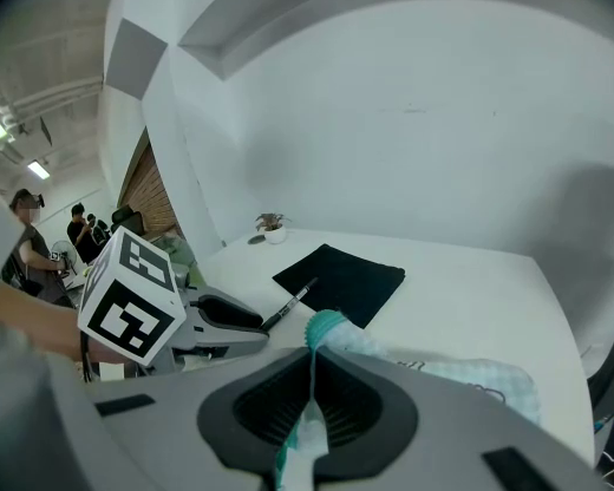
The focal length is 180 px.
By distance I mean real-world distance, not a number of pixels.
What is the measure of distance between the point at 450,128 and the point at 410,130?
88 mm

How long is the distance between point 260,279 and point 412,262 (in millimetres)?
303

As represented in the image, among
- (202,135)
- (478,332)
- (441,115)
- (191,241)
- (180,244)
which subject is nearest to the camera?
(478,332)

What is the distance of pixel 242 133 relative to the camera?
1.886ft

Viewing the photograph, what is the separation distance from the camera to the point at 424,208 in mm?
384

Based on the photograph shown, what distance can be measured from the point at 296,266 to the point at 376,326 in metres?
0.199

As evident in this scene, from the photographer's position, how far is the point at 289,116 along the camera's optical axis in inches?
18.14

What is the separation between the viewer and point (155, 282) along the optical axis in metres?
0.116

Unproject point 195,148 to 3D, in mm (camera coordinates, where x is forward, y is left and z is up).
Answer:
(491, 356, 315)

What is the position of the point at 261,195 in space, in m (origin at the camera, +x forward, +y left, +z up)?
(0.661, 0.172, 0.191)

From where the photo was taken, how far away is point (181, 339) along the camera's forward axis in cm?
12.6

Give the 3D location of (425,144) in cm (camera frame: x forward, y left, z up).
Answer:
(32.3, -25.7, 23.0)

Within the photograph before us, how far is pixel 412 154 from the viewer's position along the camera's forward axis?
348 mm

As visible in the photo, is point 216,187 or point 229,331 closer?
point 229,331

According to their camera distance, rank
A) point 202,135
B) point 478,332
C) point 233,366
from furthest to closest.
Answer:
point 202,135 → point 478,332 → point 233,366

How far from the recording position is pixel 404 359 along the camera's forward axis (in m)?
0.157

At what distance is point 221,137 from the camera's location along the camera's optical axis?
55.0 cm

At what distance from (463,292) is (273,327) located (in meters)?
0.295

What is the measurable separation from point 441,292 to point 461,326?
0.067 m

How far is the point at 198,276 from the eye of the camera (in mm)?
266

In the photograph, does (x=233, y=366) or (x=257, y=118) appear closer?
(x=233, y=366)

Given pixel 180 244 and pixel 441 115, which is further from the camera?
pixel 441 115

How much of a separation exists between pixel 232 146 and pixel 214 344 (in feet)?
2.144
